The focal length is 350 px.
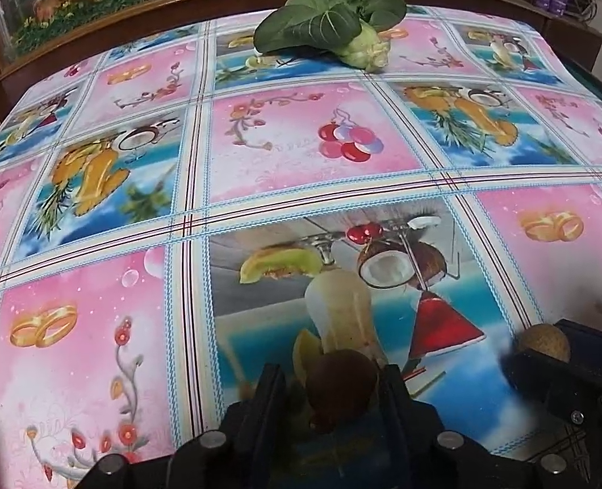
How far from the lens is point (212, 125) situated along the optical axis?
23.9 cm

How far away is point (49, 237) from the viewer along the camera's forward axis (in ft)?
0.601

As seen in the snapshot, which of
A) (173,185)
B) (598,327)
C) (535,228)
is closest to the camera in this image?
(598,327)

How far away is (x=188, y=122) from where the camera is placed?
0.805ft

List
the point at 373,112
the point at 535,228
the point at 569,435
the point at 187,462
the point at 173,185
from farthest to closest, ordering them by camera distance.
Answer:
the point at 373,112
the point at 173,185
the point at 535,228
the point at 569,435
the point at 187,462

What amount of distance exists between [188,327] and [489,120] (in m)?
0.256

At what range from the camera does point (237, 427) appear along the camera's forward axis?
0.083 metres

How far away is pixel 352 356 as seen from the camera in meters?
0.109

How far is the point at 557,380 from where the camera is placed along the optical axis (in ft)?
0.284

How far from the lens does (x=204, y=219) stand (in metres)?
0.179

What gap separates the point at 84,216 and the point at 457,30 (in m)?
0.446

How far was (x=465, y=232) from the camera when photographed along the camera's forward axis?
164 mm

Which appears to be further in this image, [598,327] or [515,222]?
[515,222]

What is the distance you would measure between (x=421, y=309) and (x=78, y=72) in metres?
0.485

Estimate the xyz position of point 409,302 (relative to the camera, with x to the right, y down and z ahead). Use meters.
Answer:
(0.046, 0.024, 0.142)

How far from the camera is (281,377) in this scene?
4.48 inches

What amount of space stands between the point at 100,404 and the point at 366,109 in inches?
9.55

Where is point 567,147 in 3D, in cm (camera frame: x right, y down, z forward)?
(21.5, -8.8, 21.9)

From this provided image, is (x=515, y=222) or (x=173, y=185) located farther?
(x=173, y=185)

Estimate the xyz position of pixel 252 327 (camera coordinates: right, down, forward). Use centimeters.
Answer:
(-2.0, 3.4, 13.9)

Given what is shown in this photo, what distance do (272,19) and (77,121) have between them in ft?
0.685

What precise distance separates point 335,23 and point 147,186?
0.681 ft
